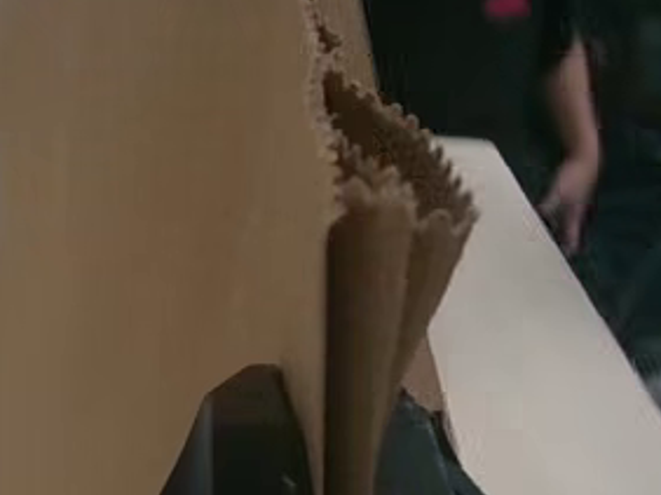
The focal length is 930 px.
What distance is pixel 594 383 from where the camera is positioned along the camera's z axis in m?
0.397

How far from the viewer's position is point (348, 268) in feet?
0.218

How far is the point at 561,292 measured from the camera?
0.477 metres

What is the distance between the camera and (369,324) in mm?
66

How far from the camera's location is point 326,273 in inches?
2.67

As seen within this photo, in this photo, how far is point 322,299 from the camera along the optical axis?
0.222ft

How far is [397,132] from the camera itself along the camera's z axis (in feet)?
0.250

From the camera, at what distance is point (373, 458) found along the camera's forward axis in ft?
0.224

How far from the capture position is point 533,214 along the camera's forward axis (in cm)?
56.4
